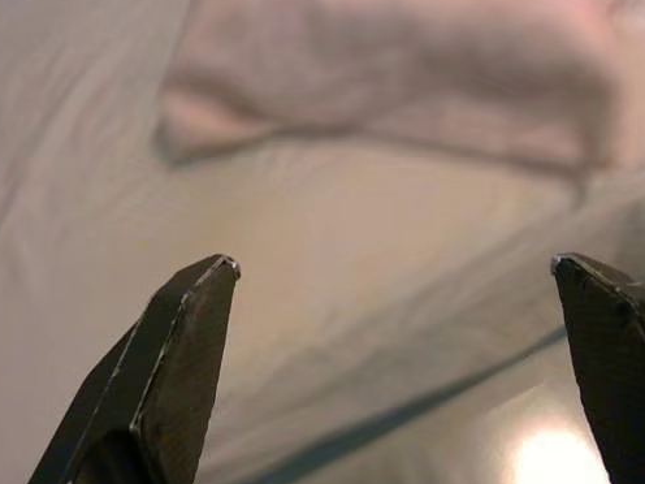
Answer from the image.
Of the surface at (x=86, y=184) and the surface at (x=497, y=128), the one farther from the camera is the surface at (x=86, y=184).
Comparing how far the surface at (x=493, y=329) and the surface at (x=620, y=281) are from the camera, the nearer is the surface at (x=620, y=281).
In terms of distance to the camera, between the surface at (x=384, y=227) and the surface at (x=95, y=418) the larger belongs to the surface at (x=384, y=227).
